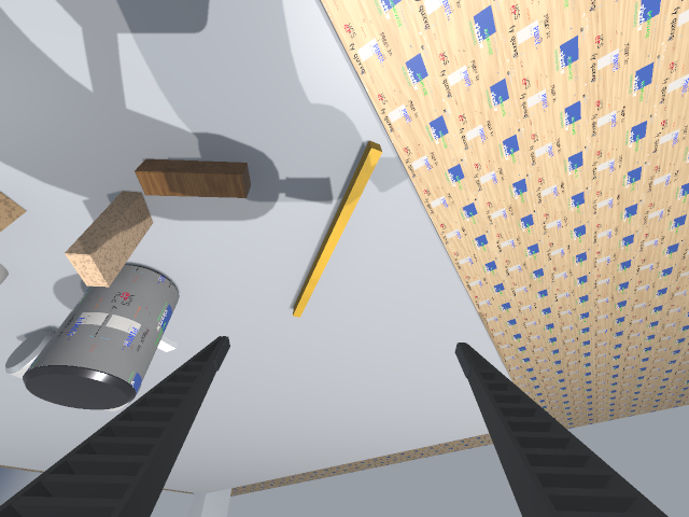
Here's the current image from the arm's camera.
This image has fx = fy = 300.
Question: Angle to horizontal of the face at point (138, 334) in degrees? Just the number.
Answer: 90

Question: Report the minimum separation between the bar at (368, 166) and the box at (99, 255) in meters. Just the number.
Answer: 0.145

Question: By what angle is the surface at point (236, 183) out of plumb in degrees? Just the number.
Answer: 89

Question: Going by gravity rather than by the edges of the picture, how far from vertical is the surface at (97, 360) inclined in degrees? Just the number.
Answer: 0

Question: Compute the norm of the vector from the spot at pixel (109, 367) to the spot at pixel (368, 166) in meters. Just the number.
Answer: 0.245

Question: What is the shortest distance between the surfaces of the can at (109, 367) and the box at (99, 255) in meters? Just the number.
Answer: 0.053

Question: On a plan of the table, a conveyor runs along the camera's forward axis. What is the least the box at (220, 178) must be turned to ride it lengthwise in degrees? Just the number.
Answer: 83

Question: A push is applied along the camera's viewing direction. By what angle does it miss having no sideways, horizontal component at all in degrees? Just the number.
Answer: 44

